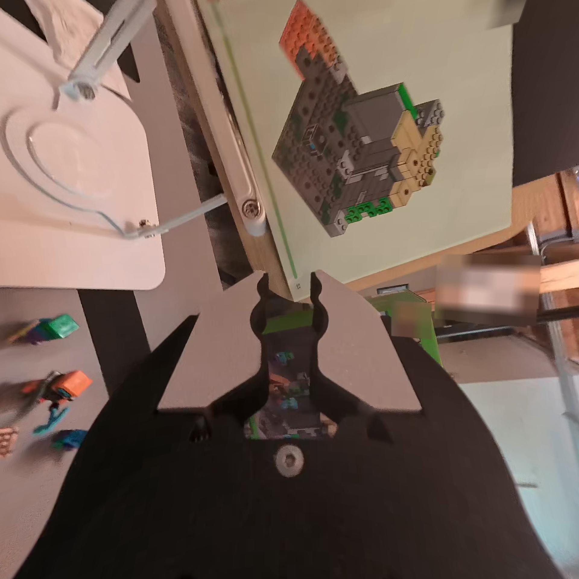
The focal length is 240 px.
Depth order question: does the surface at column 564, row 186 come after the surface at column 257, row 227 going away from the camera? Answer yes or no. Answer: Yes
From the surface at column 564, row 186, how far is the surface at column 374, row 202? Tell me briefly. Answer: It comes to 450 cm.
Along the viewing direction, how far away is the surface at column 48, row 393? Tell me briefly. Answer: I'd estimate 16 cm.
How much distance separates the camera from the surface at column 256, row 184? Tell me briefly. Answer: It's about 15 cm away.
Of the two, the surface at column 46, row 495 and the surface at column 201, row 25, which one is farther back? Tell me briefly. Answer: The surface at column 46, row 495, I'd say.
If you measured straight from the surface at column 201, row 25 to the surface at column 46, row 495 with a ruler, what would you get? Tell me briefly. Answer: It's about 30 cm.
